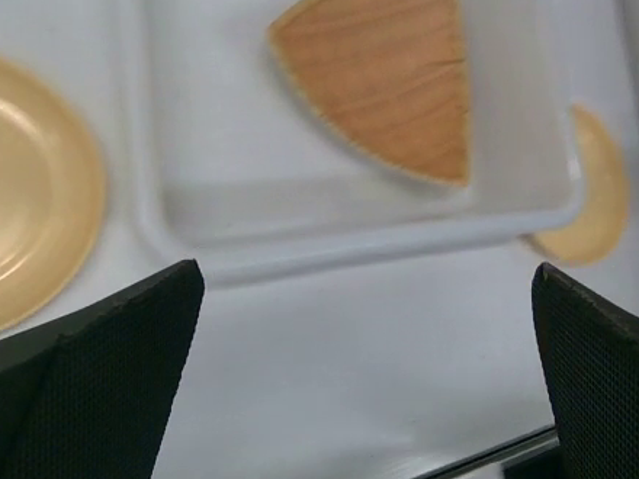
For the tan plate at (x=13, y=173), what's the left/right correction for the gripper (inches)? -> From here, 10.1 inches to the left.
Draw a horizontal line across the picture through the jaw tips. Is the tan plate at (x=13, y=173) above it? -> Yes.
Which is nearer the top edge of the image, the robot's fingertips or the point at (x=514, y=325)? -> The robot's fingertips are nearer the top of the image than the point at (x=514, y=325).
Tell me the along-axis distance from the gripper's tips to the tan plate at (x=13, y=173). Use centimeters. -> Still 18.6 centimeters.
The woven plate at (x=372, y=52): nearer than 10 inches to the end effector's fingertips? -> no
